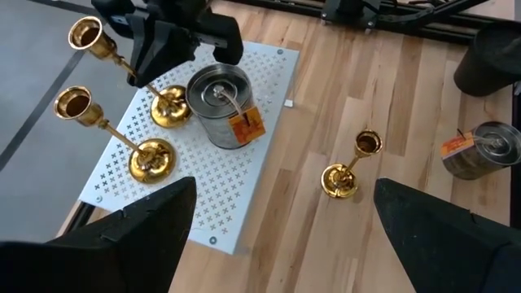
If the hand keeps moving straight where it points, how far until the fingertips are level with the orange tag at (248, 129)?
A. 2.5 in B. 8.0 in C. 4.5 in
B
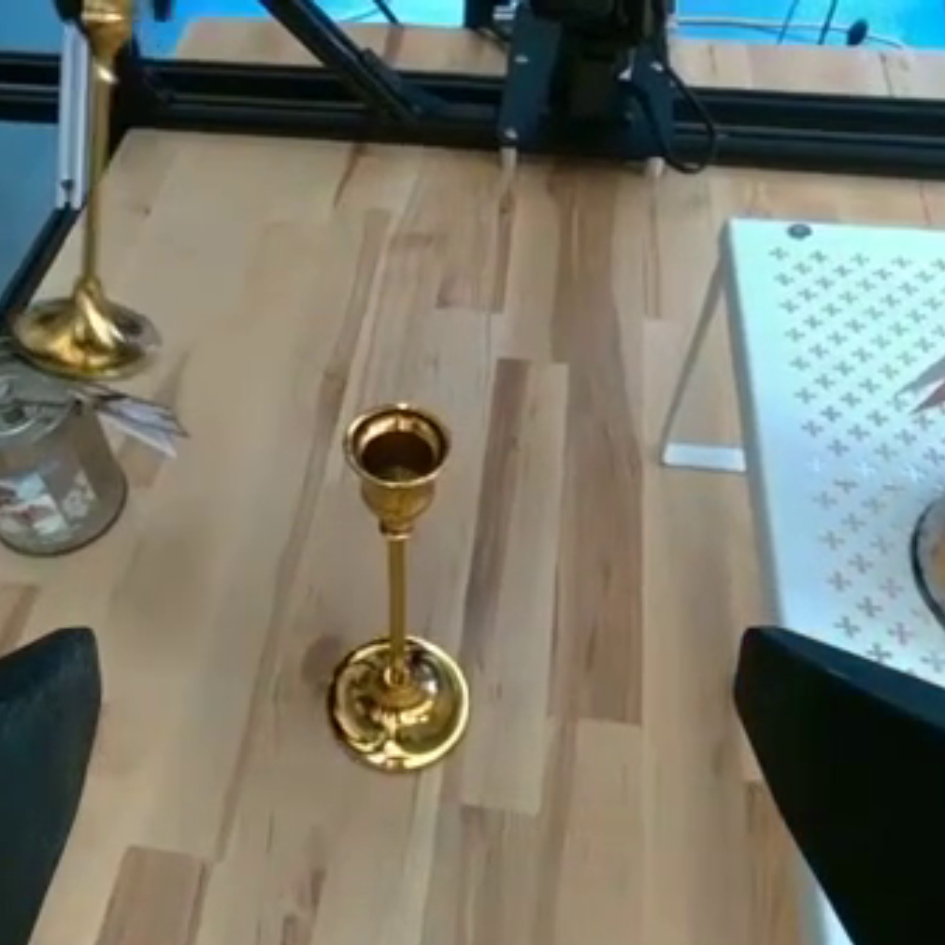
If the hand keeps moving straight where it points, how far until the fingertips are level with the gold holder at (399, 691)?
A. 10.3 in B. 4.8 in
A
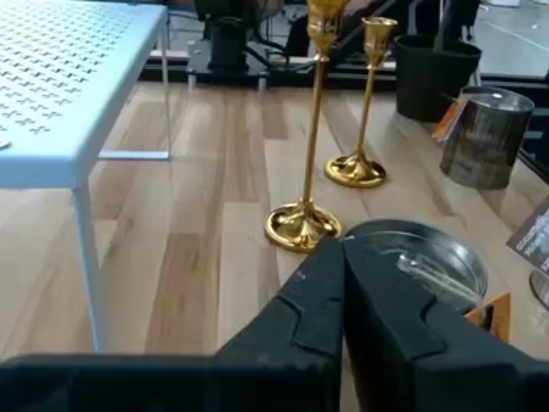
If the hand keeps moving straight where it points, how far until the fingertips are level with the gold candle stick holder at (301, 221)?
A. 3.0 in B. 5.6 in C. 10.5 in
C
